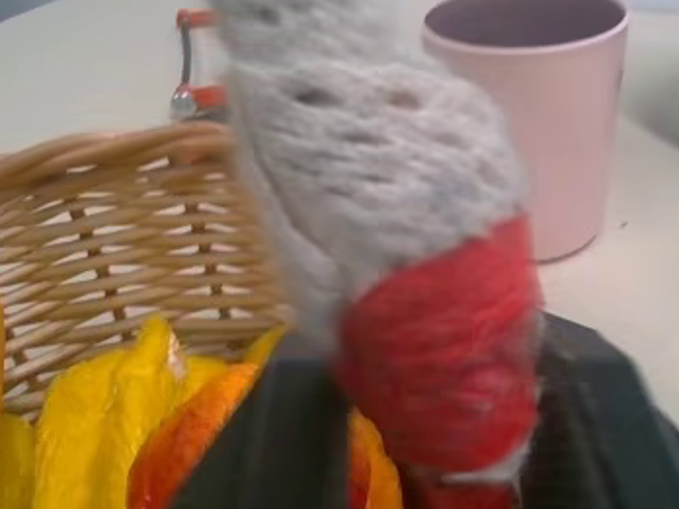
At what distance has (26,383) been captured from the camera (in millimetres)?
232

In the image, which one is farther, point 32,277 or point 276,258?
point 32,277

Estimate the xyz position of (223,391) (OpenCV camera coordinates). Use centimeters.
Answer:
(-2.2, 2.7, 14.9)

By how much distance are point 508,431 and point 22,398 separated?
0.199 m

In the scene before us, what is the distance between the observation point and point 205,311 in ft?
0.803

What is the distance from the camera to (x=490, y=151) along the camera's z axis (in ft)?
0.209

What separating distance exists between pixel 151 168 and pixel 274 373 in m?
0.164

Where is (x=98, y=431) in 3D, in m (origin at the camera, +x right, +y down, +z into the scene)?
(-0.059, 0.044, 0.190)

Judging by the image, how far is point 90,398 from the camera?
0.197 m

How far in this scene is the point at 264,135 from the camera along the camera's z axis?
6.5 cm

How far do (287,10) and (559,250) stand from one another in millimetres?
285

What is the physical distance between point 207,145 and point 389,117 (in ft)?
0.549

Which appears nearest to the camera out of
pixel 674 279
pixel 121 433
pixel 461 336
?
pixel 461 336

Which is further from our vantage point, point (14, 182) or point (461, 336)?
point (14, 182)

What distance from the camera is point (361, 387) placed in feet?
0.215

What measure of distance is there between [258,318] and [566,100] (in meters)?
0.139

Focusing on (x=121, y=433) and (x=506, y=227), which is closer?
(x=506, y=227)

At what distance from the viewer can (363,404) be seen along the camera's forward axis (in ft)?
0.220

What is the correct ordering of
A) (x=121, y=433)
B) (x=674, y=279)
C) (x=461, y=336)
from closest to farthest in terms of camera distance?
(x=461, y=336), (x=121, y=433), (x=674, y=279)

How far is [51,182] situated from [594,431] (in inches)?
7.58

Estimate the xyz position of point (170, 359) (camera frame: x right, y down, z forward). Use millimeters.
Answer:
(-42, 26, 193)

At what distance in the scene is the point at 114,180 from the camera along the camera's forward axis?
0.742ft

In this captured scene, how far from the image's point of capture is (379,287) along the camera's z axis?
2.40 inches
